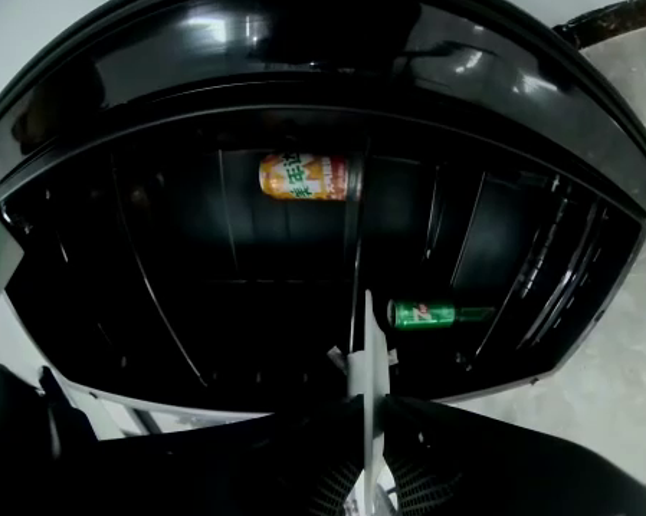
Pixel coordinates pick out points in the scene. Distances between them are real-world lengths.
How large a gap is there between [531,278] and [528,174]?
0.896 feet

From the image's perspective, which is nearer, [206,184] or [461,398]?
[461,398]

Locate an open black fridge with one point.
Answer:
(310, 55)

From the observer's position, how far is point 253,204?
38.3 centimetres

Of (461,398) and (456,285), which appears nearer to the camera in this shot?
(461,398)

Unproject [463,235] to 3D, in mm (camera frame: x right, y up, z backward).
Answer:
(227, 44, -310)

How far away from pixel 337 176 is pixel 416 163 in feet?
0.692

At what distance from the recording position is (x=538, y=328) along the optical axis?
0.790 feet

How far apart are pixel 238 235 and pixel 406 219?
32.7 centimetres

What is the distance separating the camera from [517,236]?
11.45 inches

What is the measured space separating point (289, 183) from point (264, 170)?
36 millimetres

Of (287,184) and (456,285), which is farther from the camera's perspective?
(456,285)

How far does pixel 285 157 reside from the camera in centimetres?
26.3

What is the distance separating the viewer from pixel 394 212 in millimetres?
422

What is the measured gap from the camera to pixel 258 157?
13.65 inches

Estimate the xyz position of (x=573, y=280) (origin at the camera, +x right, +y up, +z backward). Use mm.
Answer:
(370, -20, -193)

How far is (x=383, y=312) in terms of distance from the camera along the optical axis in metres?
0.373

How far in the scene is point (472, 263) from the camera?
1.051 ft
